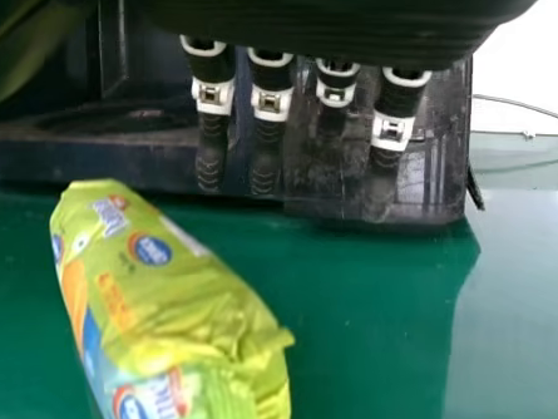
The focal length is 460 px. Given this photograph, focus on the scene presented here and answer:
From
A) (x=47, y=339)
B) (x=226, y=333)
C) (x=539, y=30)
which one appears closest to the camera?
(x=226, y=333)

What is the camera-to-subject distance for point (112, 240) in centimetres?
14.8

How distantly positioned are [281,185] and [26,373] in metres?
0.177

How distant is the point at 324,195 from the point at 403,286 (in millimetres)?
78

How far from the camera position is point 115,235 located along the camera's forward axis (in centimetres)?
15.0

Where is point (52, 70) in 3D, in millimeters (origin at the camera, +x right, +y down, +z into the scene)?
(-332, -191, 598)

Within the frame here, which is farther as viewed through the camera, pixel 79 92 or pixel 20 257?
pixel 79 92

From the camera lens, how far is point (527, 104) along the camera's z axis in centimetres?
65.9

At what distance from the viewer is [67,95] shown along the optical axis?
0.623 m

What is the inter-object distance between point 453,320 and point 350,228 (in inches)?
4.56

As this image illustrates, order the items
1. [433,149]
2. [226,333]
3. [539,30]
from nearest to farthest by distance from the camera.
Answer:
[226,333] < [433,149] < [539,30]

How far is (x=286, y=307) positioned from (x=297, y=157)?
0.325 feet

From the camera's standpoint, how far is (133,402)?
0.099 m

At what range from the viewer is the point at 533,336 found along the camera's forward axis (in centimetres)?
16.7

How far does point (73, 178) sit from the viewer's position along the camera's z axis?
13.72 inches

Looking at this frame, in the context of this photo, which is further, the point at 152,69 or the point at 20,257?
the point at 152,69

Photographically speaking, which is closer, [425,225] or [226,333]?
[226,333]

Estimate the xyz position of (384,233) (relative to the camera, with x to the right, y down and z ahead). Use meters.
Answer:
(0.065, 0.016, 0.283)

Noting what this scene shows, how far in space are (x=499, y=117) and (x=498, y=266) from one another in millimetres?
521

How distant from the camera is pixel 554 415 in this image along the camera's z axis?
125 mm

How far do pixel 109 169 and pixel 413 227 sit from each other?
0.226 m

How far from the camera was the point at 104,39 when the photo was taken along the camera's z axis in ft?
2.270

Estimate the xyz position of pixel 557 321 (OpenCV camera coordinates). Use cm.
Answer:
(11.9, 5.3, 17.5)
